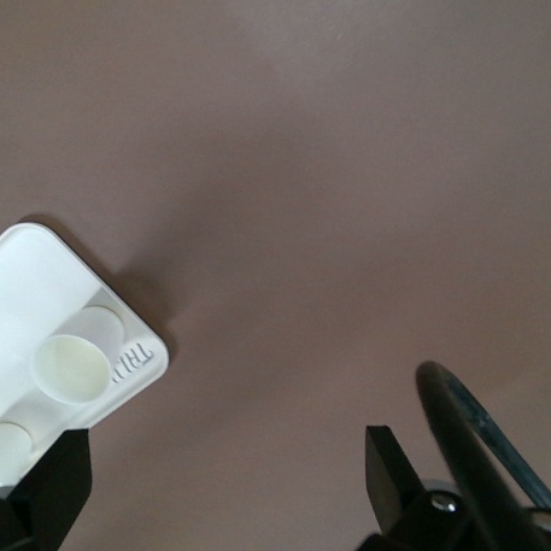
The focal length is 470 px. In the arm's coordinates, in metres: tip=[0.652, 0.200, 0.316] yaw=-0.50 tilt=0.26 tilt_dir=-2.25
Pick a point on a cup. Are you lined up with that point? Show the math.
Cup: at (71, 361)
Where the gripper would land: (258, 208)
Offset right in the picture ≈ -0.173 m
Offset up in the picture ≈ -0.125 m
Picture right, in the arm's axes = (cos(yaw), sin(yaw)) = (cos(-0.50), sin(-0.50)) = (0.878, -0.479)
Picture up, in the arm's axes = (-sin(yaw), cos(yaw)) = (0.479, 0.878)
Move = offset right · picture right + offset up · picture up = -0.173 · (0.878, -0.479) + (-0.125) · (0.479, 0.878) = (-0.212, -0.027) m
New position = tip + move = (0.652, 0.200) + (-0.212, -0.027) = (0.440, 0.173) m
Distance to move = √((-0.212)² + (-0.027)²) = 0.214 m
Lined up (within 0.02 m)? 0.214 ≥ 0.02, so no
